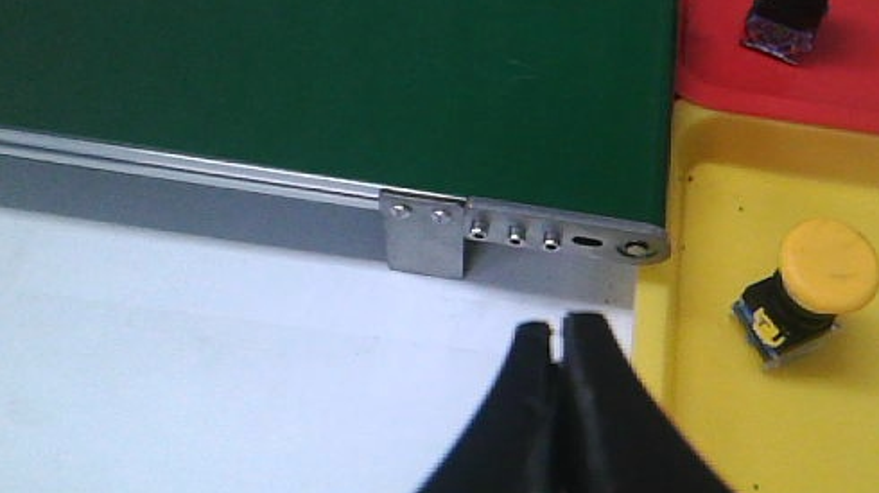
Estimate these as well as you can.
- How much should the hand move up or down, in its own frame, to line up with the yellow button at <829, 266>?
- down 8.6 cm
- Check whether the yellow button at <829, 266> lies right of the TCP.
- yes
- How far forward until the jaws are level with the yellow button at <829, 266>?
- about 19.4 cm
